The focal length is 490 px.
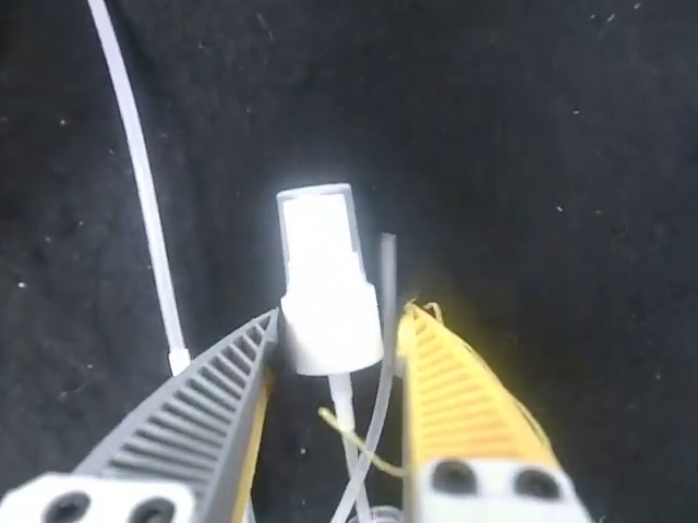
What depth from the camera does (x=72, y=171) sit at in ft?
0.43

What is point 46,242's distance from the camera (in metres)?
0.13

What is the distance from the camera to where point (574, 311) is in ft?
0.43

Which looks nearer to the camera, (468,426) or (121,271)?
(468,426)

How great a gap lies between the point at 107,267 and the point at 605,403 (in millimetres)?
137

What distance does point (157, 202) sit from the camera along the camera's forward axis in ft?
0.43

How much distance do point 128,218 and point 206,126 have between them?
0.03 meters

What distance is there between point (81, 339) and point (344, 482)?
0.08 m

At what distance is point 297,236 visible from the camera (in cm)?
11.4

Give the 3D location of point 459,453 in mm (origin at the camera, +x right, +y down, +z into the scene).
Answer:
(21, 34, 85)

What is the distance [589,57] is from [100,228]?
134 mm

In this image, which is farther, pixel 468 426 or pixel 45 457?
pixel 45 457

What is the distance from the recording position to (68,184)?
0.429 ft

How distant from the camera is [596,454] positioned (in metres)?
0.13

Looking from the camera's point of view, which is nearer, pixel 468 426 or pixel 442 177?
pixel 468 426

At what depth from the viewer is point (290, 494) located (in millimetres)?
135

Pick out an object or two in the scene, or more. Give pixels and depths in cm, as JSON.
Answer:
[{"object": "loose tube", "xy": [143, 185], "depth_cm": 13.0}]

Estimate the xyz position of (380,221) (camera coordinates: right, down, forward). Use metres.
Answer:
(0.011, -0.009, 0.130)
